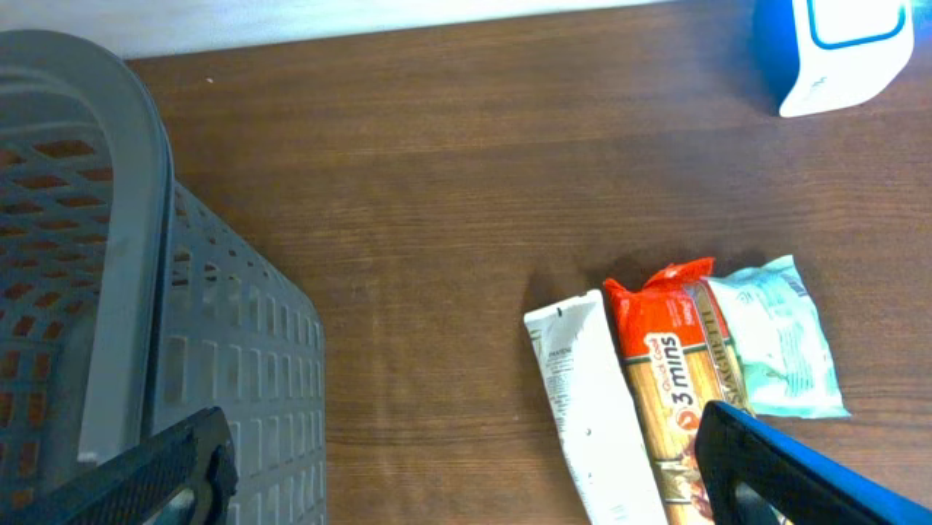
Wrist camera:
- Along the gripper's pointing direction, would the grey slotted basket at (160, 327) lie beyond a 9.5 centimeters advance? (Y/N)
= N
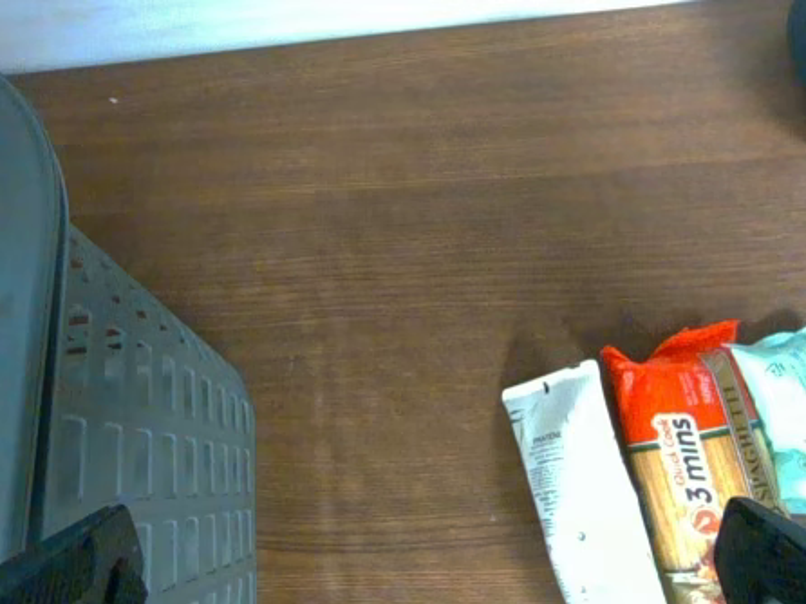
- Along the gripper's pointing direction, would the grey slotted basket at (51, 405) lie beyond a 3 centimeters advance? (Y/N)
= Y
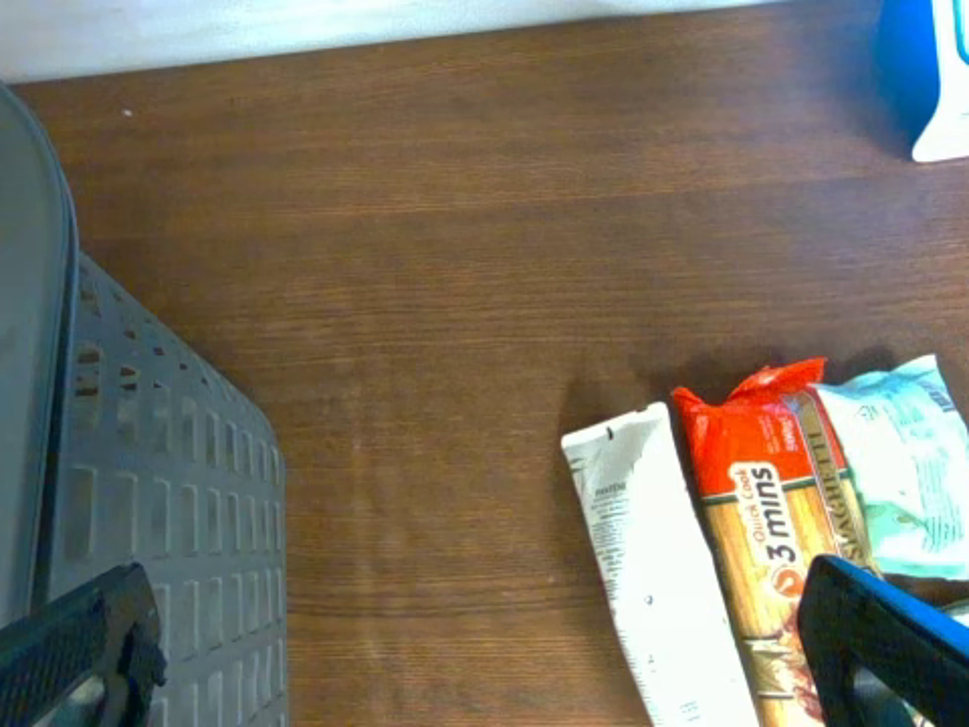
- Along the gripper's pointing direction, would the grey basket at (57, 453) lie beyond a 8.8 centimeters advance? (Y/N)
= N
